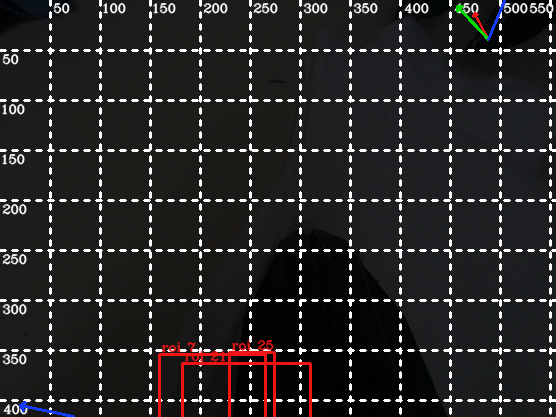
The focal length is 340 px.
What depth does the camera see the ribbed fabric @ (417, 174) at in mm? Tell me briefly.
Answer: Roughly 114 millimeters from the viewpoint.
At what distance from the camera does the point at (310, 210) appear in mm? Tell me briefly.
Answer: I'd estimate 103 millimeters.
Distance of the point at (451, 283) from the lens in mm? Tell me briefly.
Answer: It's 96 millimeters away.
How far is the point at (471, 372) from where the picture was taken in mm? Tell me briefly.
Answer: Approximately 83 millimeters.
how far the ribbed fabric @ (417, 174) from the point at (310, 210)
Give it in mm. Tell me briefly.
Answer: About 40 millimeters, straight-line.
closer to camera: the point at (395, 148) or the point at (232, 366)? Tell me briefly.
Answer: Closer: the point at (232, 366)
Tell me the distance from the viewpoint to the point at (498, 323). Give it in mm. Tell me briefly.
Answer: The point at (498, 323) sits about 92 millimeters away.
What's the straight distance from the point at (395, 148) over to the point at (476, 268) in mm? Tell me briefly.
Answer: It's about 46 millimeters.
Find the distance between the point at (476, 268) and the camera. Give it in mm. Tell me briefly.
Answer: Roughly 100 millimeters.
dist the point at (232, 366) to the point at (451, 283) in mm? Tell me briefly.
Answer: Somewhere around 64 millimeters.
